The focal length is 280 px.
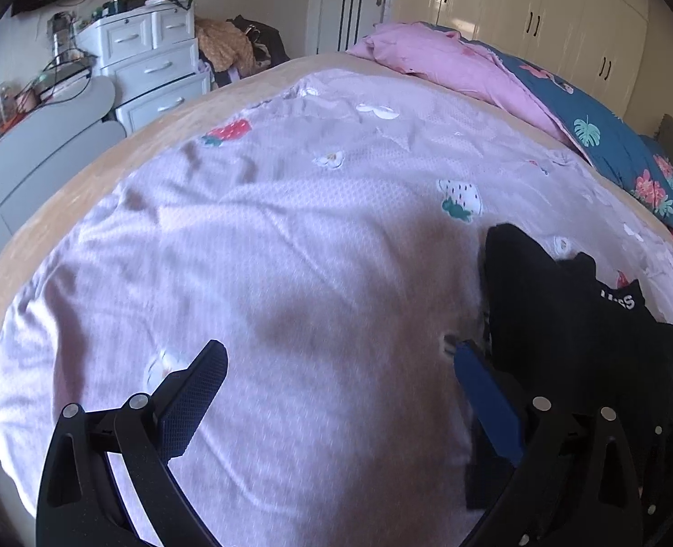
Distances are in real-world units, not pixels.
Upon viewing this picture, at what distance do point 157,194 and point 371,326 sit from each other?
0.229 m

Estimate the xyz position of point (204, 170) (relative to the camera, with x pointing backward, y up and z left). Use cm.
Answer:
(-25.3, 10.5, 13.7)

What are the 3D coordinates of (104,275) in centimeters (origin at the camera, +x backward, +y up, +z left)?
(-16.8, -0.3, 18.7)

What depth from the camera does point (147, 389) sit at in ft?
0.421

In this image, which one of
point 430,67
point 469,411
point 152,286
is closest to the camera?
point 469,411

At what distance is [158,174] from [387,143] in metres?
0.276

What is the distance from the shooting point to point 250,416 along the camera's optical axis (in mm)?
131

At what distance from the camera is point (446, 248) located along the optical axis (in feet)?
0.713

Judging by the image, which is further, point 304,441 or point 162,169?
point 162,169

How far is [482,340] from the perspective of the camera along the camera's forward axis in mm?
175

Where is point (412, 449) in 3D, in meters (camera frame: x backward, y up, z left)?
(-0.127, -0.096, -0.041)

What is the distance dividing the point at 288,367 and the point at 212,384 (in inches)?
2.41

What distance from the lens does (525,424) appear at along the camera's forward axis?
0.186 ft

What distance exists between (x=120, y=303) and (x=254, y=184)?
0.484 feet

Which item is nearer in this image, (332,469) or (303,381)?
(332,469)

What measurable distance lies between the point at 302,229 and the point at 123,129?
1143 millimetres

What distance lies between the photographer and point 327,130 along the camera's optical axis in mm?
332

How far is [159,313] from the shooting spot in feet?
0.527

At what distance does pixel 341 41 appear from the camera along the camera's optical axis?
225.1cm

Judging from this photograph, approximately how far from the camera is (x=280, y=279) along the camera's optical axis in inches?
7.32

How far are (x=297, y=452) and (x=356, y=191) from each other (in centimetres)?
20.2

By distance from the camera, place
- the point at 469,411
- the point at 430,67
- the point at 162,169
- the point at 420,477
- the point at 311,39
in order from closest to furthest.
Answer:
the point at 420,477 < the point at 469,411 < the point at 162,169 < the point at 430,67 < the point at 311,39

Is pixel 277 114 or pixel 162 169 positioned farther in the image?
pixel 277 114
